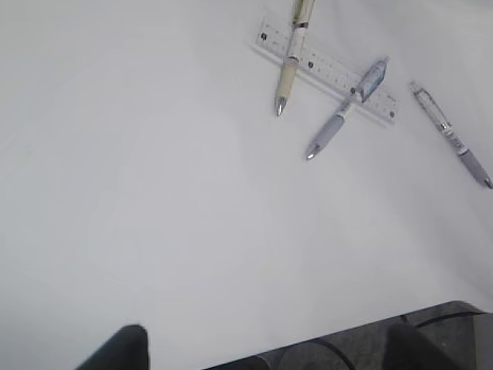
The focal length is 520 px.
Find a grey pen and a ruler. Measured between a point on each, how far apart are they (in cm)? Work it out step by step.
Grey pen: at (421, 93), depth: about 55.9 cm
Ruler: at (324, 72), depth: about 50.1 cm
Offset in the image plane: about 11.0 cm
Depth offset = 55.9 - 50.1 = 5.8 cm
Straight-line distance = sqrt(offset in the image plane^2 + depth offset^2) = sqrt(11.0^2 + 5.8^2) = 12.4 cm
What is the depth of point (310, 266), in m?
0.473
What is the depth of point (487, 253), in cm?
59.1
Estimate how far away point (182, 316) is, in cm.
40.8
